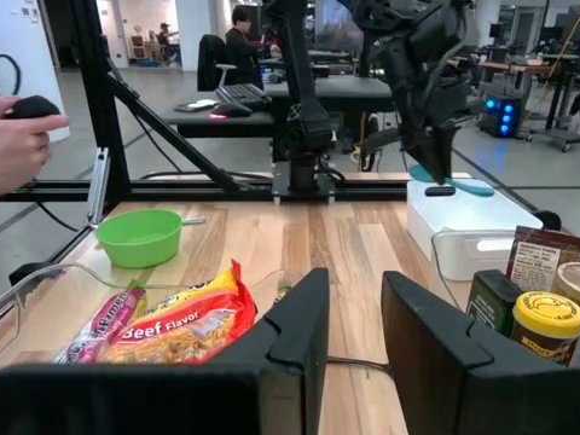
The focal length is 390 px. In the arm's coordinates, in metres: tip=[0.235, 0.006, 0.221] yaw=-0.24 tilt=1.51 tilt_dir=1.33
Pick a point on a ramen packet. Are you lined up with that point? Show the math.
Ramen packet: at (181, 331)
Spot straight below the gripper: below the image
Offset right in the image ≈ -0.103 m
Offset up in the image ≈ 0.121 m
Image right, in the arm's axes = (cos(yaw), sin(yaw)) = (cos(-0.24), sin(-0.24)) = (0.971, -0.238)
Image up, in the arm's axes = (-sin(yaw), cos(yaw)) = (0.238, 0.971)
Move = offset right × image right + offset up × image up = -0.103 × (0.971, -0.238) + 0.121 × (0.238, 0.971) = (-0.071, 0.142) m
New position = tip + move = (0.235, 0.006) + (-0.071, 0.142) = (0.164, 0.148) m
Distance to move = √((-0.071)² + 0.142²) = 0.159 m
Lined up (within 0.02 m)? 0.159 ≥ 0.02, so no
